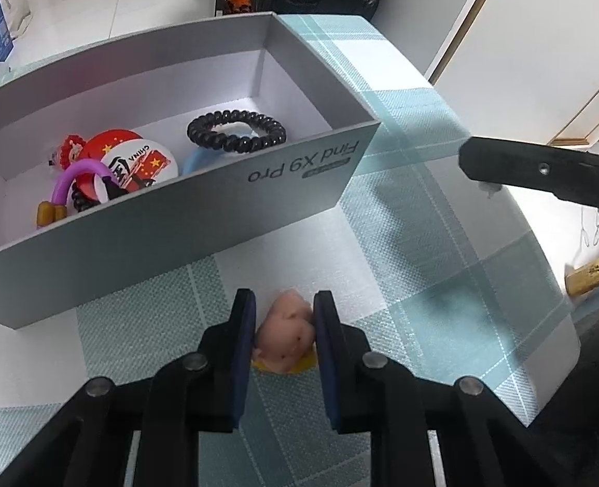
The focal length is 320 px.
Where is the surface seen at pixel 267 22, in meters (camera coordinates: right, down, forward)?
(-0.016, -0.120, 0.144)

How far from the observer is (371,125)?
11.2cm

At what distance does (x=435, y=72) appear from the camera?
387 millimetres

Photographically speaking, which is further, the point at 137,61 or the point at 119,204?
the point at 137,61

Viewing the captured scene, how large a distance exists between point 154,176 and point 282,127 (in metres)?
0.073

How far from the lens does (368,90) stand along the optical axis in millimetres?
220

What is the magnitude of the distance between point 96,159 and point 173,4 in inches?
49.56

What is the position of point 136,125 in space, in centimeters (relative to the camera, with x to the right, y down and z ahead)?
(-9.5, -6.8, 15.9)

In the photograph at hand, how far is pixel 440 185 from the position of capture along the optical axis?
191mm

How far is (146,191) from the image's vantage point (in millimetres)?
81

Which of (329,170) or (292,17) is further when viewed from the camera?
(292,17)

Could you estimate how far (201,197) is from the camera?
0.322 ft

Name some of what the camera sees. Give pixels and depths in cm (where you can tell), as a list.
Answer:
- teal plaid tablecloth (413,284): 15.8 cm
- purple ring (79,176)
- round red-and-white badge (135,160): 13.4 cm
- pink pig-shaped charm (286,333): 10.6 cm
- open grey cardboard box (157,227): 9.9 cm
- black coil hair tie (235,130)

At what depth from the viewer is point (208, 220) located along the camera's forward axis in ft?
0.373

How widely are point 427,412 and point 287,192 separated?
0.306ft

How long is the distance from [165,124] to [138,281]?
0.314 feet

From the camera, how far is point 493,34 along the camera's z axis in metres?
0.323

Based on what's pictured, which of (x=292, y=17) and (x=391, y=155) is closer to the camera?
(x=391, y=155)
